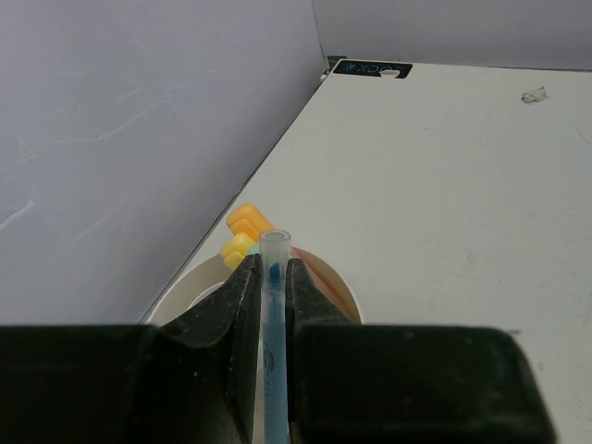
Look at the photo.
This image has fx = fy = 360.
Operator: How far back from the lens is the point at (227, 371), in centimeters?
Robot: The camera is 6.9 centimeters from the point at (227, 371).
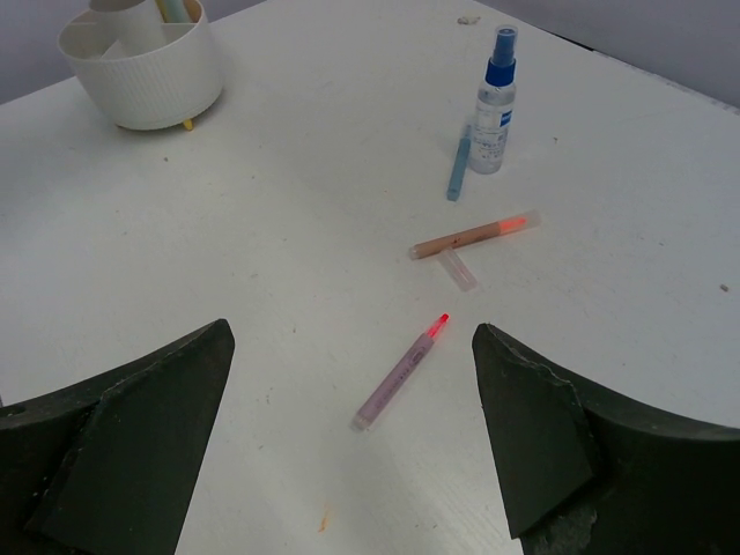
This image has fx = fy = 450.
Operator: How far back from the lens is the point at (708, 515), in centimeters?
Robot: The camera is 5.4 centimeters from the point at (708, 515).
